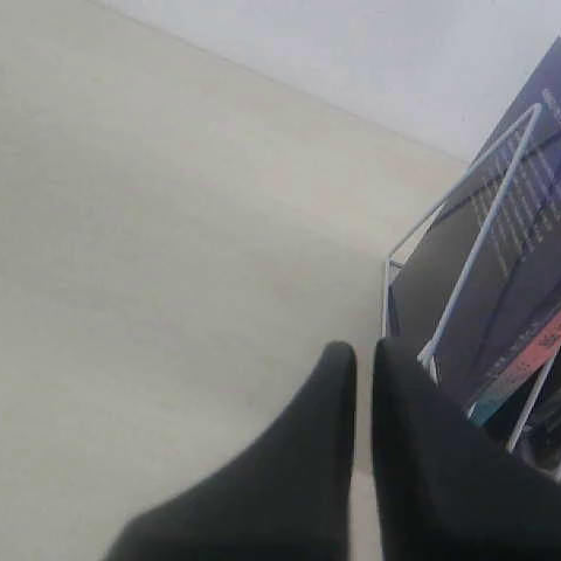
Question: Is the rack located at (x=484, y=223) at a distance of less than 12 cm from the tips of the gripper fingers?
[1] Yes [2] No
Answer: 2

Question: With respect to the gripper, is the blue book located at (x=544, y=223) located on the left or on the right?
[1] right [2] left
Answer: 1

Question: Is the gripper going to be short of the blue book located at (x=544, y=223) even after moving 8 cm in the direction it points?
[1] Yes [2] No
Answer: 1

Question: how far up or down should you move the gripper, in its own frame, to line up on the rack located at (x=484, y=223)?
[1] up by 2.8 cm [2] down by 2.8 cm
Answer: 2

